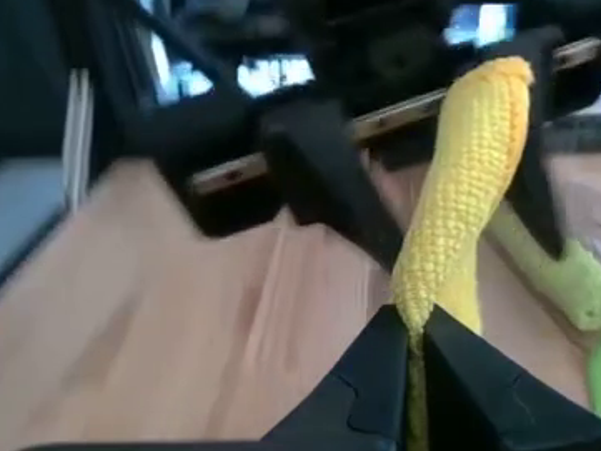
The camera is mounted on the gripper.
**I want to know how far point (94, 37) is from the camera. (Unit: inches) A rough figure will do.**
24in

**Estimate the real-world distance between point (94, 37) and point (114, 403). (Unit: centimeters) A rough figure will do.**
40cm

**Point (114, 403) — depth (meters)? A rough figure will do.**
0.37m

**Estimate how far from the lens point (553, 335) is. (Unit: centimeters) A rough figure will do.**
38cm

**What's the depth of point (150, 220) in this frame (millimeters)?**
567mm

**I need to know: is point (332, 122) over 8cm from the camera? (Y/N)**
Y

